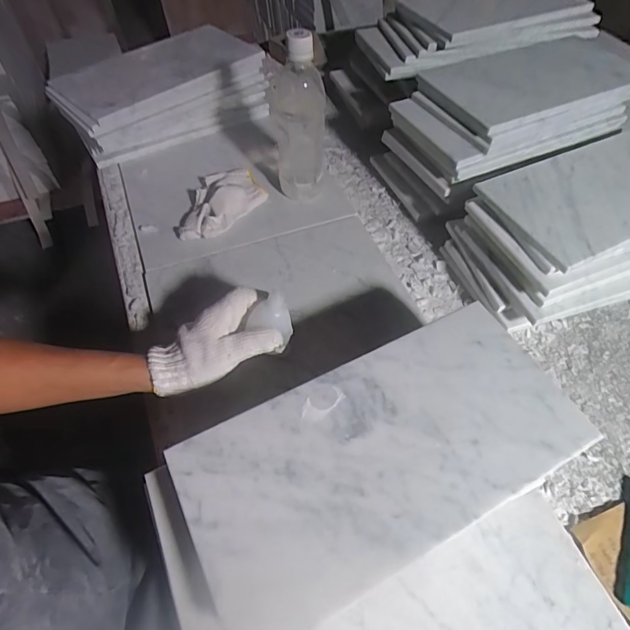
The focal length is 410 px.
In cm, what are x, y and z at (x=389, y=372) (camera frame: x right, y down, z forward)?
(6.4, 4.9, 34.3)

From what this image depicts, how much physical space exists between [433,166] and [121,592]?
2.037 ft

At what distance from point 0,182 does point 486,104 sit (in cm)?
167.6

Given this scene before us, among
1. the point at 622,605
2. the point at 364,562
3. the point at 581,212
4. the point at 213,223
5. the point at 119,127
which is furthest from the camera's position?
the point at 119,127

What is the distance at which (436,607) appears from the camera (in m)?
0.324

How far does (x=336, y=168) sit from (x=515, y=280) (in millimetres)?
359

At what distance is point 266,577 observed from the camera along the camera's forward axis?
10.02 inches

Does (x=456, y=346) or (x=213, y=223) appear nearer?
(x=456, y=346)

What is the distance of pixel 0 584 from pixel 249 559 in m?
0.195

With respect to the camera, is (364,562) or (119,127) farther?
(119,127)

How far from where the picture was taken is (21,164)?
1.509 metres

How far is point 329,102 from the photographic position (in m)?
0.798

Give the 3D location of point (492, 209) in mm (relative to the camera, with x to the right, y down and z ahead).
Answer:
(210, -125, 483)

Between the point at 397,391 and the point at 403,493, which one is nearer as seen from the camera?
the point at 403,493

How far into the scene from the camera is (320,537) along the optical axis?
27.0 centimetres

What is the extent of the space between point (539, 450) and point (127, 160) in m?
0.700

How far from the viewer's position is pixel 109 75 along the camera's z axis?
649mm

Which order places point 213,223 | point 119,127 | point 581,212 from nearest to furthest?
point 581,212 < point 213,223 < point 119,127

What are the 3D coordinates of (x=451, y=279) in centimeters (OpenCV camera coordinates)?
(18.3, -4.7, 54.4)

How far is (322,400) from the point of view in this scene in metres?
0.327

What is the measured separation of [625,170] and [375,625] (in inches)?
22.95

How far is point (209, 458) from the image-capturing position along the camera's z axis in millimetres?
302

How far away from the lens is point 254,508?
281 millimetres
